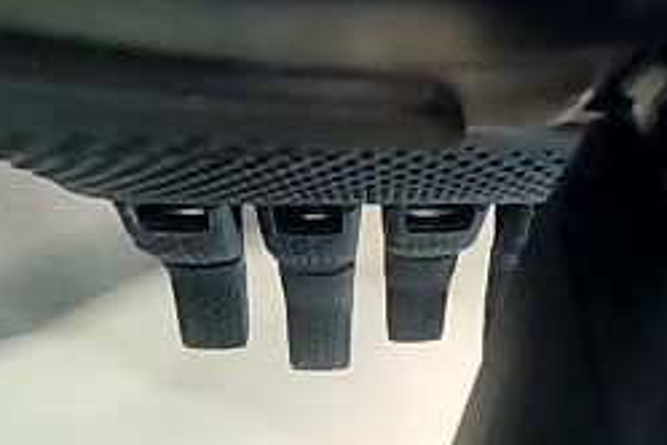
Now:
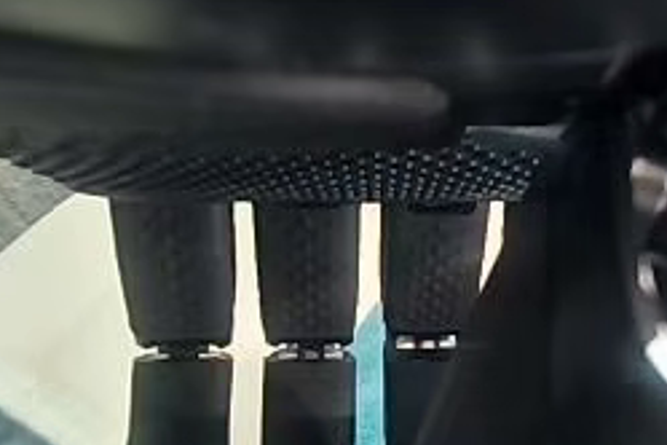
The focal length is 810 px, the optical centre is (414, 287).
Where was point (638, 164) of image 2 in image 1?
moved
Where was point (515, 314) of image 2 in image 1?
on the gripper
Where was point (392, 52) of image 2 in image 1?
on the gripper
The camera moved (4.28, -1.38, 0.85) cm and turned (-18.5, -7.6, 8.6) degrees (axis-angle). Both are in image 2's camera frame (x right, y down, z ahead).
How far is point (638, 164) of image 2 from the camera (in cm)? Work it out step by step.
Match in image 1: it moved, so can't triangulate
Depth by eye ≈ 6.0 cm
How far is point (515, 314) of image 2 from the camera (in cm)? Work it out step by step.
Match in image 1: it moves with the camera, so can't triangulate
Depth by eye ≈ 6.3 cm
